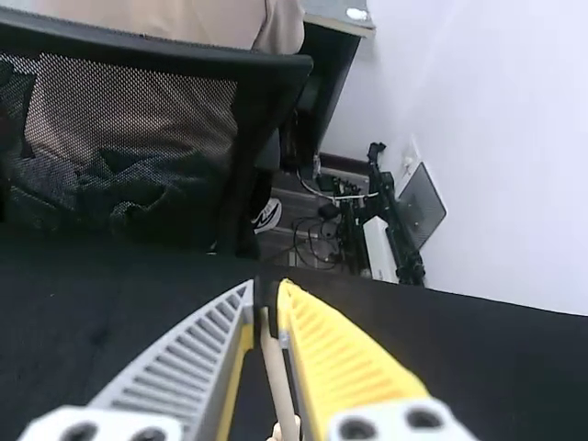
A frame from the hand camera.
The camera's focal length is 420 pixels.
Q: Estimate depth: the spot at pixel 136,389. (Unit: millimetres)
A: Approx. 83 mm
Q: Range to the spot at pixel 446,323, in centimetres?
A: Approx. 56.6 cm
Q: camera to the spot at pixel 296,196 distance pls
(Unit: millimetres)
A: Approx. 1755 mm
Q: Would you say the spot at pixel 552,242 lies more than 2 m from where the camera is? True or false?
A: False
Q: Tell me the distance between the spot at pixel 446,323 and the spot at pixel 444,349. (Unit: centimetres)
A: Approx. 4.2 cm
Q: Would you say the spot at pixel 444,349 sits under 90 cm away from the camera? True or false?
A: True
